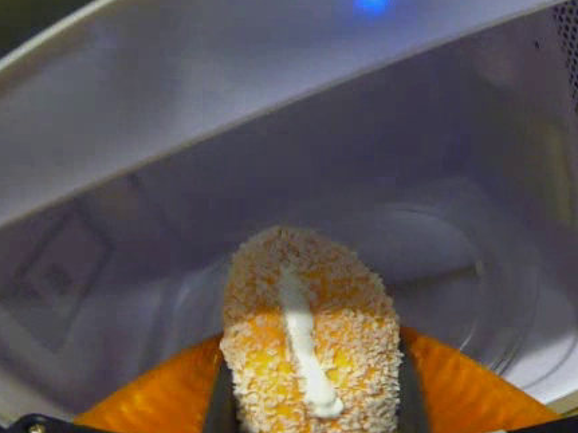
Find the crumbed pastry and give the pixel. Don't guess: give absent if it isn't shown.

(x=310, y=373)

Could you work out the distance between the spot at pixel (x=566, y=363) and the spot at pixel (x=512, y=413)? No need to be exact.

11 cm.

